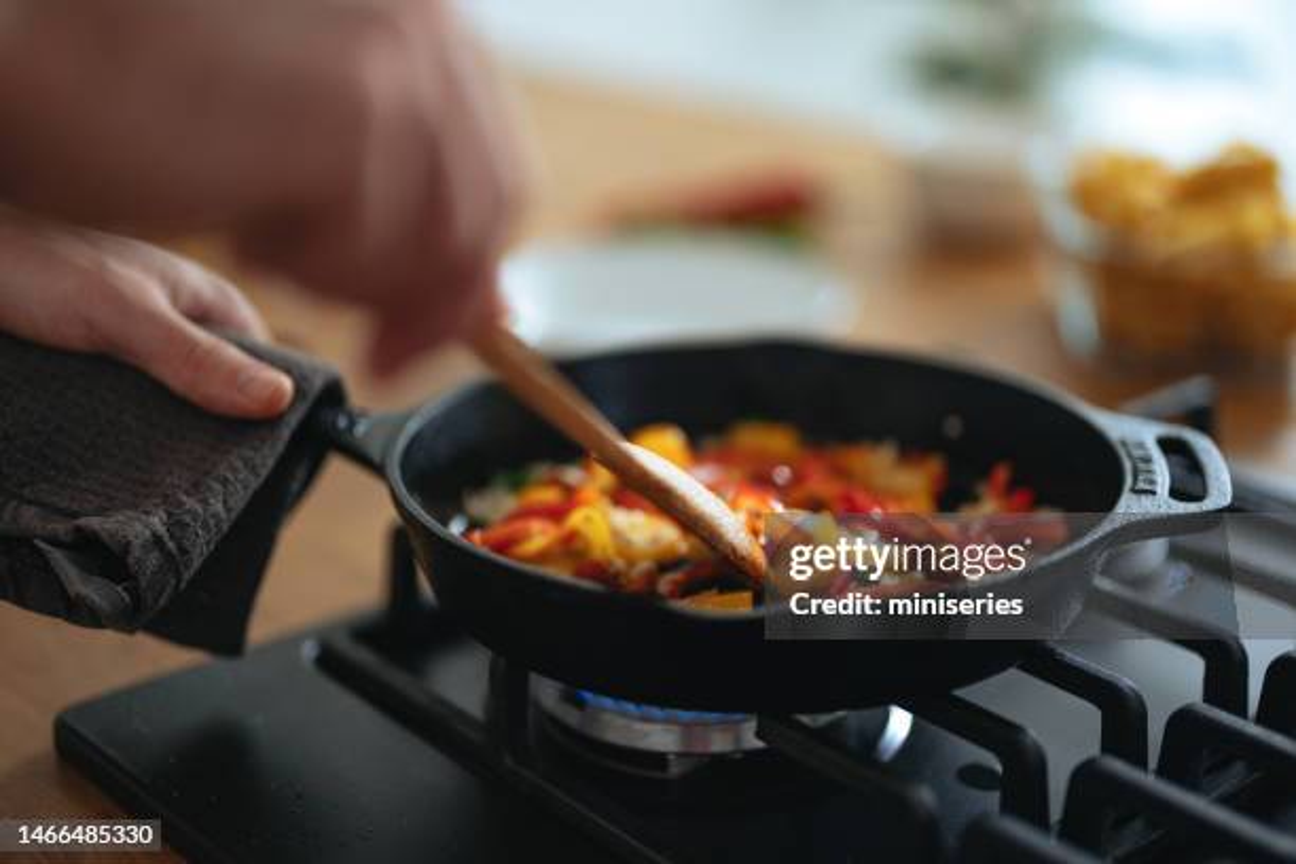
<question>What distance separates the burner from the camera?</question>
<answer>about 0.776 metres</answer>
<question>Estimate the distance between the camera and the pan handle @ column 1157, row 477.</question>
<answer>about 0.781 metres</answer>
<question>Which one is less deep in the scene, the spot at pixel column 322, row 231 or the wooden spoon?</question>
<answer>the spot at pixel column 322, row 231</answer>
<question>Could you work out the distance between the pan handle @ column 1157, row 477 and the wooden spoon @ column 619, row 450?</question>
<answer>about 0.186 metres</answer>
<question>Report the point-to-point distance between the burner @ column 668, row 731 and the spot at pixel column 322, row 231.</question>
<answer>about 0.222 metres</answer>
